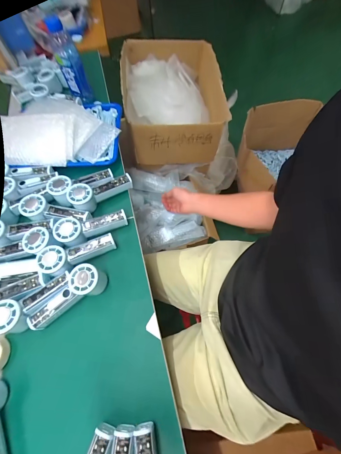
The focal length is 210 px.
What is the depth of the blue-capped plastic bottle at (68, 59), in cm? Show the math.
Edge pixels: (48, 16), (88, 102)
True size ≈ 28.2 cm
Size in pixels = √((88 - 48)² + (102 - 16)²) = 95 px
Depth = focal length · true size / size in pixels = 210 · 28.2 / 95 = 62.3 cm
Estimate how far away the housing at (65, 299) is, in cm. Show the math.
Edge pixels: (26, 322), (105, 273)
True size ≈ 18.5 cm
Size in pixels = √((105 - 26)² + (322 - 273)²) = 93 px
Depth = focal length · true size / size in pixels = 210 · 18.5 / 93 = 41.8 cm
